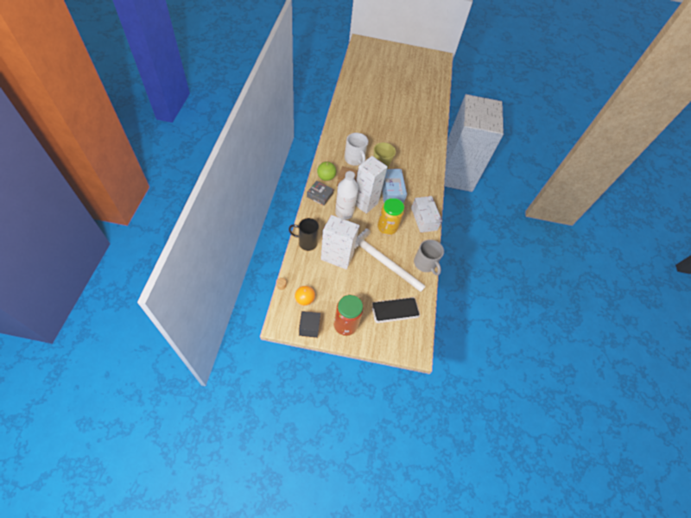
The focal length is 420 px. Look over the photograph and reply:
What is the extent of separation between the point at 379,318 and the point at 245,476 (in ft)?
3.380

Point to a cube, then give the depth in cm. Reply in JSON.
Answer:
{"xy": [309, 324], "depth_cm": 125.8}

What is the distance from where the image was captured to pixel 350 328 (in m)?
1.255

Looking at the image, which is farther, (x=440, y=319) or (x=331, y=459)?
(x=440, y=319)

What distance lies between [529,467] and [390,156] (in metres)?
1.555

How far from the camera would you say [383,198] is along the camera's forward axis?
5.266ft

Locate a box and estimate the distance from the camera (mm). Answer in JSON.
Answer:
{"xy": [370, 184], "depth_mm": 1444}

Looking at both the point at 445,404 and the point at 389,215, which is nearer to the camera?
the point at 389,215

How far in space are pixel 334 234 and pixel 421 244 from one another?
0.332 metres

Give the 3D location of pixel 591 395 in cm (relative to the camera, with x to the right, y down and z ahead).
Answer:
(126.1, 70.2, 213.4)

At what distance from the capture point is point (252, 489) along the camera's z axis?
177.9cm

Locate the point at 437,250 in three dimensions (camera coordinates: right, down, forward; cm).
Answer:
(32.2, -2.9, 145.8)

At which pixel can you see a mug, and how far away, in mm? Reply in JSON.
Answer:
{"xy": [430, 252], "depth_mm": 1493}

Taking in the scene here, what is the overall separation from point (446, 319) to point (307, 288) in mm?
1197

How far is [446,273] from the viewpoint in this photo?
7.998ft

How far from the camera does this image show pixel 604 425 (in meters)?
2.062

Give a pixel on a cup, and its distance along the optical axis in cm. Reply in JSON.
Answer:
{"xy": [384, 153], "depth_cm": 169.3}

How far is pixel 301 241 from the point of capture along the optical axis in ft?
4.684

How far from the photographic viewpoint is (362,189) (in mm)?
1495

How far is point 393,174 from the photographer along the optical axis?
1.593 metres
